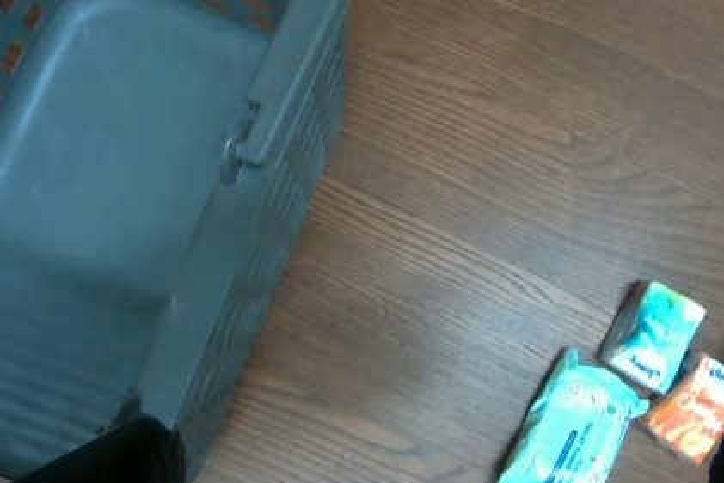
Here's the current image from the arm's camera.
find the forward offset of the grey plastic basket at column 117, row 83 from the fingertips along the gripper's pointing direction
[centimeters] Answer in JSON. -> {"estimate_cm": 36.8}
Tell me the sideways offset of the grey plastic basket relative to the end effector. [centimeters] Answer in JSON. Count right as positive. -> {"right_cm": -25.0}
